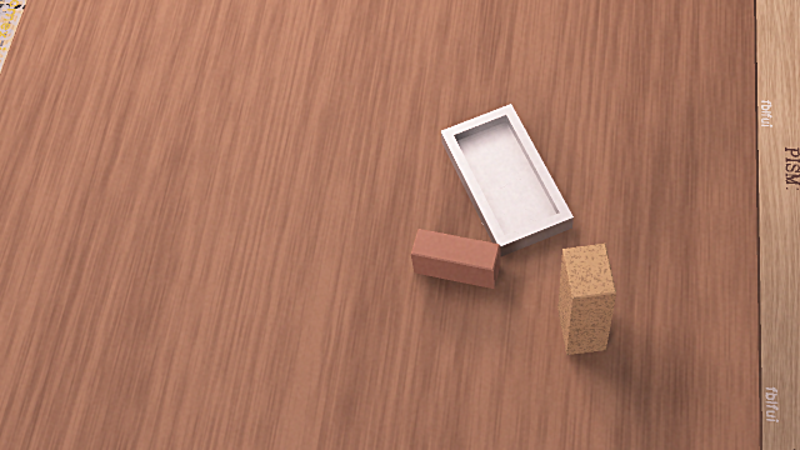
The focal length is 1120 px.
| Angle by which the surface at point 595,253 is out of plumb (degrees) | 89 |
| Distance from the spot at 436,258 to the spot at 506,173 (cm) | 8.4 |
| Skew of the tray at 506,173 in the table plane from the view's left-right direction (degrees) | 68 |
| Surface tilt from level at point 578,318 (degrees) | 90 |
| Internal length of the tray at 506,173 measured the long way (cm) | 7.9 |
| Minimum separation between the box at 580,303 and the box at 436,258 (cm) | 4.0 |
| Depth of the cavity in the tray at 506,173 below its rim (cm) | 0.8 |
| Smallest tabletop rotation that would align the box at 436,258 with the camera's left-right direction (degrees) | 15 |
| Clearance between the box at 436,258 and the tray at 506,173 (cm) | 0.4 |
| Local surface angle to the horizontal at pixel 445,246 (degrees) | 0 |
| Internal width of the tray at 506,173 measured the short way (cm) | 3.7 |
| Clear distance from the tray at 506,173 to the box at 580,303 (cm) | 4.6 |
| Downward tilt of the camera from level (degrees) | 61 |
